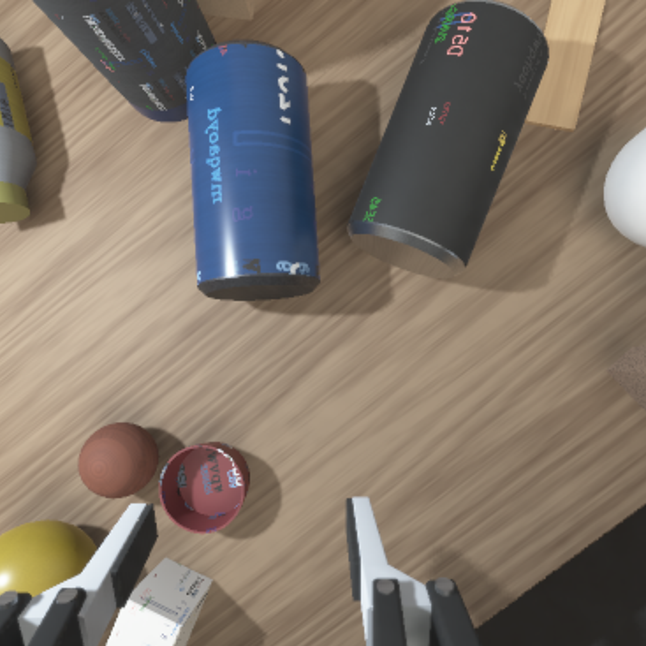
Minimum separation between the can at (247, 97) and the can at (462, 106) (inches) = 0.6in
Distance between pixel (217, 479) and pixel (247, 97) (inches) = 8.3in
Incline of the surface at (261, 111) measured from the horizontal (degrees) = 22 deg
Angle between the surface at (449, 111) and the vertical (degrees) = 82 deg
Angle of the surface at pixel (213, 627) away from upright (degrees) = 90 deg
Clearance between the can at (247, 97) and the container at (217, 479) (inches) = 3.3in
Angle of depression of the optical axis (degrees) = 84 deg
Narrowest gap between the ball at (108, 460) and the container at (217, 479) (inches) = 0.2in
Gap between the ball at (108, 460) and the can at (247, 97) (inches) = 3.4in
